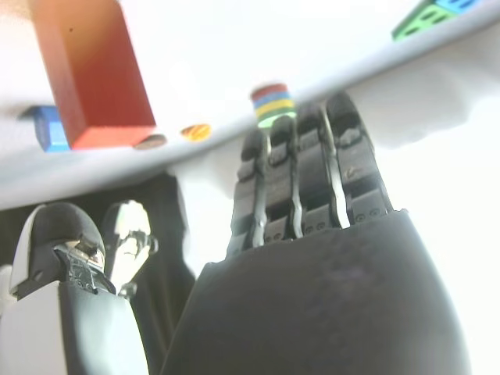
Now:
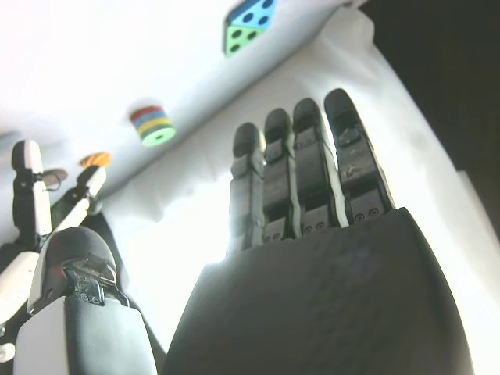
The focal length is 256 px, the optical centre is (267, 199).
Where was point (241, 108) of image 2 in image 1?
[358, 95]
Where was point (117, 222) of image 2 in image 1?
[188, 186]
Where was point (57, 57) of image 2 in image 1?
[235, 17]
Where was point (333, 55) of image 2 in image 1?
out of view
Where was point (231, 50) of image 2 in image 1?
[406, 33]
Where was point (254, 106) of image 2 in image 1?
[377, 96]
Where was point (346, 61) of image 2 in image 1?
out of view
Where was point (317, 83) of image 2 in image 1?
[472, 87]
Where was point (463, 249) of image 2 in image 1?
out of view
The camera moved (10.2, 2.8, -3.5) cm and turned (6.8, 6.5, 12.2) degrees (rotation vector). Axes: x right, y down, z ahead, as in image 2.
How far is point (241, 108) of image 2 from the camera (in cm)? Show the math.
In image 1: (358, 95)
Lens distortion: small
Without the rotation = (358, 95) rotated by (-6.8, -6.5, -12.2) degrees = (305, 119)
Shift in x = 305 - 241 = 64 px
Pixels from centre = 305 - 267 = 38 px
Depth = (focal length · move right - pixels from centre · move ahead) / shift = (256 · 10.2 - 38 · (-3.5)) / 64 = (2611.2 - (-133)) / 64 = 2744.2 / 64 = 42.9 cm
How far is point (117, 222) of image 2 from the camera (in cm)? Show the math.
In image 1: (188, 186)
Lens distortion: small
Without the rotation = (188, 186) rotated by (-6.8, -6.5, -12.2) degrees = (157, 237)
Shift in x = 157 - 117 = 40 px
Pixels from centre = 157 - 267 = -110 px
Depth = (focal length · move right - pixels from centre · move ahead) / shift = (256 · 10.2 - (-110) · (-3.5)) / 40 = (2611.2 - 385) / 40 = 2226.2 / 40 = 55.7 cm
